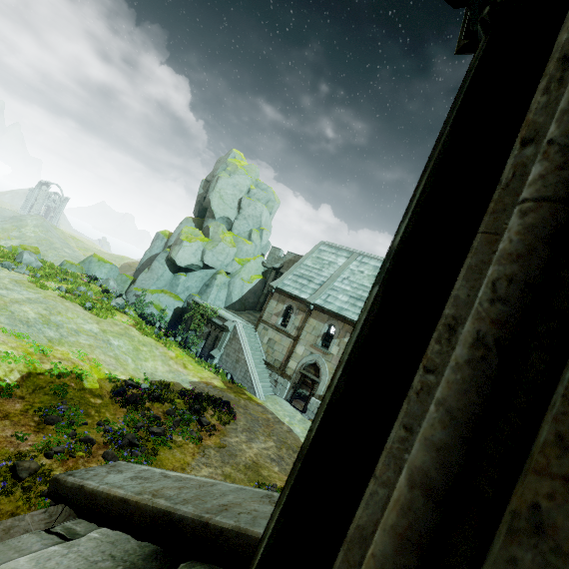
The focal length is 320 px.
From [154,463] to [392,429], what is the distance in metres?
12.7

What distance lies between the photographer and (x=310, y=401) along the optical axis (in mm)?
22408

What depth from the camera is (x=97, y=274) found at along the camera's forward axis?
28884mm

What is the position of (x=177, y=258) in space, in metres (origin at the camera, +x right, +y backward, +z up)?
(-9.82, -28.66, 2.41)

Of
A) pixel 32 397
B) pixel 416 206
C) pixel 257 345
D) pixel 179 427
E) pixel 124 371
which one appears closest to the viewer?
pixel 416 206

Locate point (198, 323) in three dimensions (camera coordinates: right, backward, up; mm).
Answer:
(-7409, -26919, -3351)

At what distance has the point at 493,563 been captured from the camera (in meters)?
0.35

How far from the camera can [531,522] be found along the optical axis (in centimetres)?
34

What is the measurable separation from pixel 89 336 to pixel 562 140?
66.4 ft

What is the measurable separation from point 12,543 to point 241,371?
22.0 metres

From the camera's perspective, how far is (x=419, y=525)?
1.36 feet

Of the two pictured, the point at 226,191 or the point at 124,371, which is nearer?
the point at 124,371

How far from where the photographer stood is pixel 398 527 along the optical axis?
43 centimetres

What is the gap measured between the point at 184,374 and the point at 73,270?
16159 millimetres

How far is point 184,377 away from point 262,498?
19167 mm

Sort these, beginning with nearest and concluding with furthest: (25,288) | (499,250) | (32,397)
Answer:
1. (499,250)
2. (32,397)
3. (25,288)

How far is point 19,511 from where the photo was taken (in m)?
7.15

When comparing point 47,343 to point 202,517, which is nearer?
point 202,517

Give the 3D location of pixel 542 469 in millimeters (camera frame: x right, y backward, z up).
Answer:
(271, -350, -196)

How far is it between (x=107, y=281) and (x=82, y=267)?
11.4 ft

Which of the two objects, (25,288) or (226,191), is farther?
(226,191)

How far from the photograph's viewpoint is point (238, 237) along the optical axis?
32.9 meters

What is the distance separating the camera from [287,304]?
25884mm
